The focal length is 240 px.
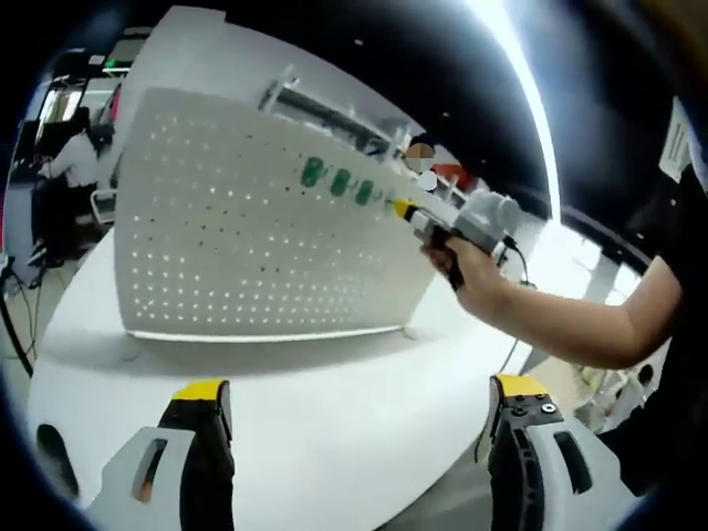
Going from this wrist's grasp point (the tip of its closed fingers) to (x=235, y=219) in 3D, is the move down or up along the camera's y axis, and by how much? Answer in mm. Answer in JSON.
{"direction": "up", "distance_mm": 120}

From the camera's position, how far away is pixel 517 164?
10.472 feet

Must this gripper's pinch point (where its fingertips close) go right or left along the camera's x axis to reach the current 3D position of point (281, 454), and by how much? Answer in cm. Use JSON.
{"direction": "left", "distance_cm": 9.6}

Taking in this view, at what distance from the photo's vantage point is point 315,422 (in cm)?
29.7

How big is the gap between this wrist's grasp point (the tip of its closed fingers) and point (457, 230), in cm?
22.8

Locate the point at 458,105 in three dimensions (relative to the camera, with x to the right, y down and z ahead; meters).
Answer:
(1.397, -2.283, 2.447)

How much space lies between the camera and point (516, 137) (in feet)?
8.24

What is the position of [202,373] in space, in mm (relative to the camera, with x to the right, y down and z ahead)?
(-238, 158, 279)

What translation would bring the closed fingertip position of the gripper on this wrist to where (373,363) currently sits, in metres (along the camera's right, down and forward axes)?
(0.037, 0.153, 0.363)

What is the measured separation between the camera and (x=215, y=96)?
184 mm

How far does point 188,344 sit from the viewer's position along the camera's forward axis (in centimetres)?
31.0

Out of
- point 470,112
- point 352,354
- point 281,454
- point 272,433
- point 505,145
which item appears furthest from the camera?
point 505,145

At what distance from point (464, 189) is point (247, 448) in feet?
16.38

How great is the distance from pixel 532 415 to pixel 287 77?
2430mm

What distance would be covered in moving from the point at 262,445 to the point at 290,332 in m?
0.24

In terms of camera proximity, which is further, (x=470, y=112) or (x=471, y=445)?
(x=470, y=112)

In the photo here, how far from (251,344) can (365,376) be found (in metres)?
0.23

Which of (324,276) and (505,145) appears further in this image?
(505,145)

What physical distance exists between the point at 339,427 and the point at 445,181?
3811mm

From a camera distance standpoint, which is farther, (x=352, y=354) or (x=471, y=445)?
(x=352, y=354)

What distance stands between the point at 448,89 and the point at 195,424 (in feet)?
11.23

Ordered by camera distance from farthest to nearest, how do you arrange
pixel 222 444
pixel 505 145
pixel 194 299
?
pixel 505 145 > pixel 194 299 > pixel 222 444

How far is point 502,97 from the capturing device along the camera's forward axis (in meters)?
1.87

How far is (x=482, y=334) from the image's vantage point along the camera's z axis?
89.6cm

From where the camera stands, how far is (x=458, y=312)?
1038 mm

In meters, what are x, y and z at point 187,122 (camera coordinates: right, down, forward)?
(-0.202, -0.176, 0.182)

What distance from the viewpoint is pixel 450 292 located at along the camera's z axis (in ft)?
4.36
